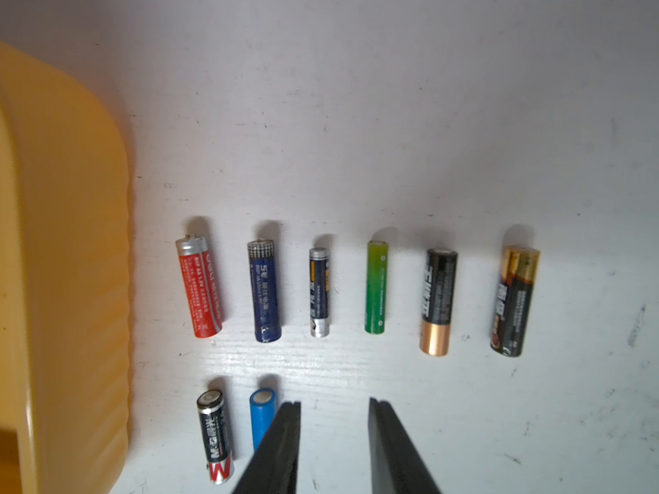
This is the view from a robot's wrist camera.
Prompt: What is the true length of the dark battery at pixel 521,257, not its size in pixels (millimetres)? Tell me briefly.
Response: It measures roughly 49 millimetres.

